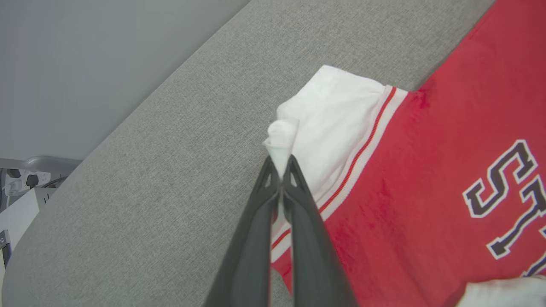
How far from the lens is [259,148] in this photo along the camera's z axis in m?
0.189

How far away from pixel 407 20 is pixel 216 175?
230 millimetres

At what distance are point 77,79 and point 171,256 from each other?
0.378 metres

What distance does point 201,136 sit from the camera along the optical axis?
206 millimetres

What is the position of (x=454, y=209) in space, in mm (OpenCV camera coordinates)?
(135, 48, 151)

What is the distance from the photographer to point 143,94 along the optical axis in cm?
46.0

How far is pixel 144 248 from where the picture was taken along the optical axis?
0.624 feet

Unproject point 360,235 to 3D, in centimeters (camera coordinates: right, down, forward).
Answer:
(6.6, 6.9, 15.7)

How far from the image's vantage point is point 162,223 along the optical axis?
7.55 inches

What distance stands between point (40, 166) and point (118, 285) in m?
0.459

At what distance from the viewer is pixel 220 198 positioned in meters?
0.186

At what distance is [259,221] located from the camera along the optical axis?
0.230ft

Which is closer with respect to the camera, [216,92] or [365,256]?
[365,256]

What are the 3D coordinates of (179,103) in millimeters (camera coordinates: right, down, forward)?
(-103, -45, 226)

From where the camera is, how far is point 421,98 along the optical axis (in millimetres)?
168

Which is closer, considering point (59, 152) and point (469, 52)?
point (469, 52)

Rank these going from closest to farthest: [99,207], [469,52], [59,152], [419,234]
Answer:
[419,234] → [469,52] → [99,207] → [59,152]

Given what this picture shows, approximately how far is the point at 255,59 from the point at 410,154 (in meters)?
0.169

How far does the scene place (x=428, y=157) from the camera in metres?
0.160

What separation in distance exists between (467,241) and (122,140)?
338 mm

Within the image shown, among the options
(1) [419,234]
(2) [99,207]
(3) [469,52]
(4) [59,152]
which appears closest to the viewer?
(1) [419,234]

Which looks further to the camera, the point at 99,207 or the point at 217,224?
the point at 99,207

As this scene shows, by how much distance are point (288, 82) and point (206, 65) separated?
101mm
